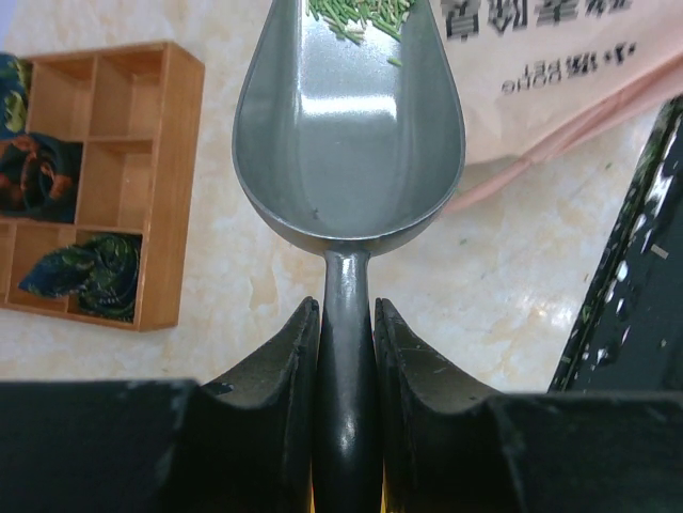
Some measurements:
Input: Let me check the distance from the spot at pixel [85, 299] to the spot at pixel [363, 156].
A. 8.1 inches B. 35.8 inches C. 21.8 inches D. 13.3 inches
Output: D
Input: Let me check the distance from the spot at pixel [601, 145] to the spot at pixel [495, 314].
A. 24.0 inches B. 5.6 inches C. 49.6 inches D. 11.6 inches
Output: B
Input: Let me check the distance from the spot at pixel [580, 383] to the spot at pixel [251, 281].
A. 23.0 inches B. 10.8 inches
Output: B
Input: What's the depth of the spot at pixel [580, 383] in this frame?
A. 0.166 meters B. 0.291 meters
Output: B
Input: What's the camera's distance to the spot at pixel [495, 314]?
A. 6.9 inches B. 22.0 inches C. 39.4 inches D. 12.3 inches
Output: D
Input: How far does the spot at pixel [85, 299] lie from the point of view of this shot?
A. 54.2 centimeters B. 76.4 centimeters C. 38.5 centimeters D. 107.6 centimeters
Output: C
